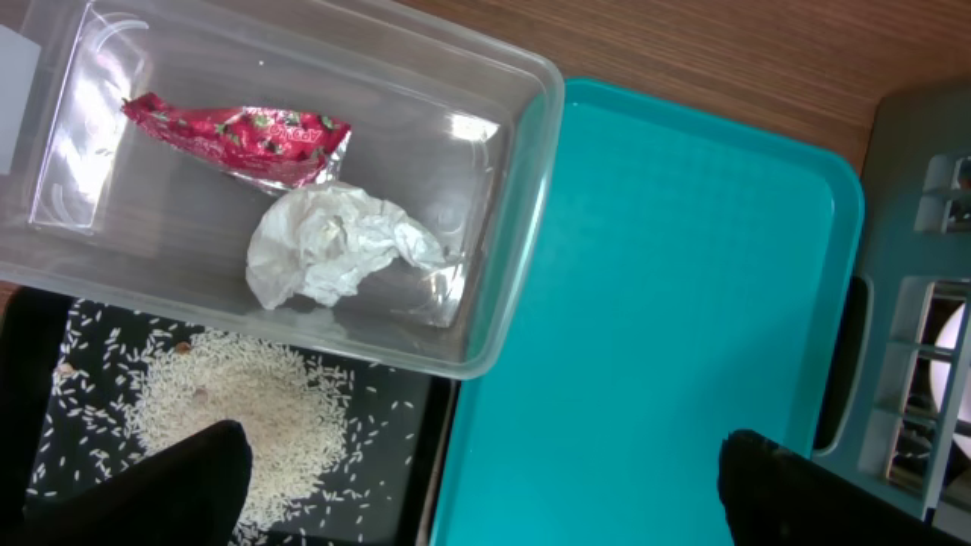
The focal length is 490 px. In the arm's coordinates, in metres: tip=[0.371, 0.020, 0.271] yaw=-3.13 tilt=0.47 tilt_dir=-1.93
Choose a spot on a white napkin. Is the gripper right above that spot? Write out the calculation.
White napkin: at (331, 235)
Going straight down, the gripper lands at: (418, 313)
Error right in the picture ~ -0.058 m
Error up in the picture ~ 0.054 m
Picture right, in the arm's axes = (cos(yaw), sin(yaw)) = (cos(-3.13), sin(-3.13)) = (-1.000, -0.012)
Picture up, in the arm's axes = (-sin(yaw), cos(yaw)) = (0.012, -1.000)
Move = error right * picture right + error up * picture up = -0.058 * (-1.000, -0.012) + 0.054 * (0.012, -1.000) = (0.059, -0.053) m
New position = tip + move = (0.371, 0.020) + (0.059, -0.053) = (0.430, -0.033) m
Distance to move = sqrt(0.059**2 + (-0.053)**2) = 0.079 m
Lined up (within 0.02 m)? 0.079 >= 0.02, so no
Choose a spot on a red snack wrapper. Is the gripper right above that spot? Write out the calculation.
Red snack wrapper: at (275, 146)
Going straight down, the gripper lands at: (418, 313)
Error right in the picture ~ -0.097 m
Error up in the picture ~ 0.114 m
Picture right, in the arm's axes = (cos(yaw), sin(yaw)) = (cos(-3.13), sin(-3.13)) = (-1.000, -0.012)
Picture up, in the arm's axes = (-sin(yaw), cos(yaw)) = (0.012, -1.000)
Move = error right * picture right + error up * picture up = -0.097 * (-1.000, -0.012) + 0.114 * (0.012, -1.000) = (0.098, -0.113) m
New position = tip + move = (0.371, 0.020) + (0.098, -0.113) = (0.469, -0.093) m
Distance to move = sqrt(0.098**2 + (-0.113)**2) = 0.150 m
Lined up (within 0.02 m)? 0.150 >= 0.02, so no
